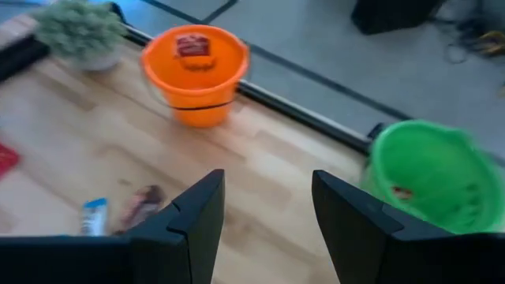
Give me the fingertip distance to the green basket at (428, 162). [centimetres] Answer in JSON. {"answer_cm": 40.1}
